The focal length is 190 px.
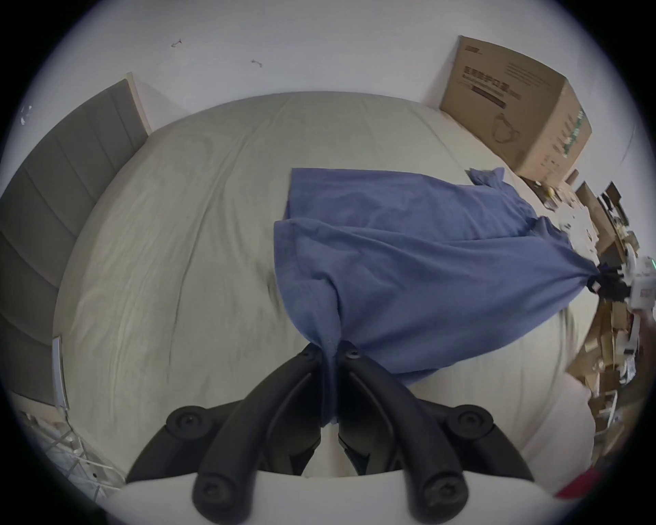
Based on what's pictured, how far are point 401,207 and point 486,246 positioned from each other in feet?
0.48

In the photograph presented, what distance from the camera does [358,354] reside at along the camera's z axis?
8.5cm

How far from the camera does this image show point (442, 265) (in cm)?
20.4

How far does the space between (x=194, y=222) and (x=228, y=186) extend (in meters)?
0.08

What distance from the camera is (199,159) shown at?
13.10 inches

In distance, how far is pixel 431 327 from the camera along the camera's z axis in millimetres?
161

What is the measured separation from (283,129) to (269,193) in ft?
0.82

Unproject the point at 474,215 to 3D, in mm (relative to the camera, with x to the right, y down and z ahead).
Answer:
(245, -81, 259)

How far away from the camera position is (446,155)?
38.7 centimetres

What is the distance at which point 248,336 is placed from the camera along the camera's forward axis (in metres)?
0.18

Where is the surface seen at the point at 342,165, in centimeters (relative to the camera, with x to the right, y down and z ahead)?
(2.6, -17.2, 31.5)

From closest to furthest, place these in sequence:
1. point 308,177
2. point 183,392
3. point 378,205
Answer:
point 183,392
point 378,205
point 308,177

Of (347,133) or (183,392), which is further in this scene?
(347,133)

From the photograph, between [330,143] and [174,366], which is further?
[330,143]

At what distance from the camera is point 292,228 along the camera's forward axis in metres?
0.21

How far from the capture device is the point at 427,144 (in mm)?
403

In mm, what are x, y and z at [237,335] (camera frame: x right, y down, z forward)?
(-92, 74, 176)

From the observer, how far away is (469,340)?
0.16 metres

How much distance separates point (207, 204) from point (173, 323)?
18.7cm

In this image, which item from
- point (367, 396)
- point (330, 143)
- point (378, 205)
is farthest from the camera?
point (330, 143)

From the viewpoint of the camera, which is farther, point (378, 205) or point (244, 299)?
point (378, 205)

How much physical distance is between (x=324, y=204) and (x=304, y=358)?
201mm

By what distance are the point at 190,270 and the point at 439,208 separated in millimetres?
357
